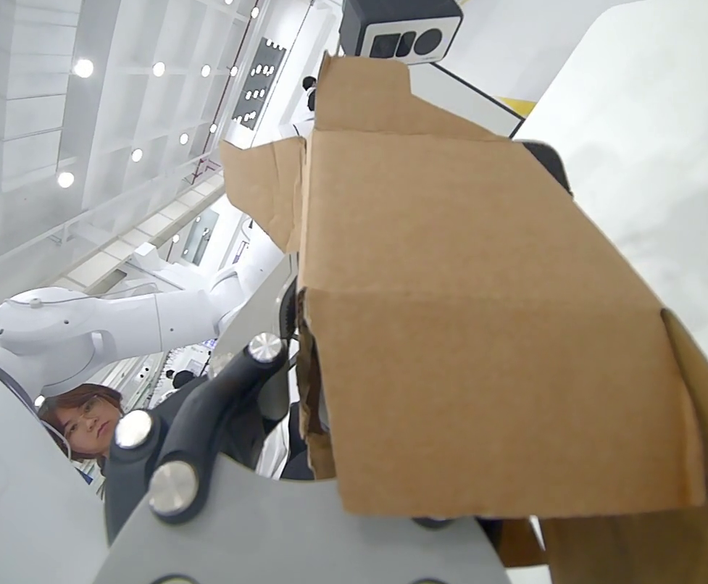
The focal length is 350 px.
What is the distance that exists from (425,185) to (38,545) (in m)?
0.434

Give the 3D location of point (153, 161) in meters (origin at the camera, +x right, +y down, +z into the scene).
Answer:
(-3.542, -2.296, 5.519)

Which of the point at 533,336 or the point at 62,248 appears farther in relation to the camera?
the point at 62,248

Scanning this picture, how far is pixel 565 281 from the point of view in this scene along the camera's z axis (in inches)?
3.14

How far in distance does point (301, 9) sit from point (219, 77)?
6.361 ft

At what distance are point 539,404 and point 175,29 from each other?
630.1cm

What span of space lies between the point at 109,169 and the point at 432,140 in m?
6.244

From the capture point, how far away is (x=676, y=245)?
24.7cm

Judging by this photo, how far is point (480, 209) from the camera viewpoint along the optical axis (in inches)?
3.67

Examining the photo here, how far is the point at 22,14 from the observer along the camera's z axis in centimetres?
260.9

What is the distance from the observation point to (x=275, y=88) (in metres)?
5.811

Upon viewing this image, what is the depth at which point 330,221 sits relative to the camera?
0.278 ft

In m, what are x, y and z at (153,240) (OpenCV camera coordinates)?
(-3.547, -0.885, 5.687)

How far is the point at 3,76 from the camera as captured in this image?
9.200 ft

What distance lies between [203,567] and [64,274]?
6.476 m

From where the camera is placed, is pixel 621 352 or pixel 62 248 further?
pixel 62 248

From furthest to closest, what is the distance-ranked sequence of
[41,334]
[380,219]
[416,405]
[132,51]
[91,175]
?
[91,175]
[132,51]
[41,334]
[380,219]
[416,405]

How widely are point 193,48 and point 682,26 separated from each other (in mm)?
6470

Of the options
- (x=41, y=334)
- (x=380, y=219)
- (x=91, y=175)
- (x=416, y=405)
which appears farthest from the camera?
(x=91, y=175)

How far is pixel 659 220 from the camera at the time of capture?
0.867 ft

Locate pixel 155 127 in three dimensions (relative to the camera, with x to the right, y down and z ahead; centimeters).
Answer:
(-329.9, -272.1, 509.7)

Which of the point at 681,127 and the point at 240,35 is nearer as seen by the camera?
the point at 681,127

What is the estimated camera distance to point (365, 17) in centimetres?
17.0
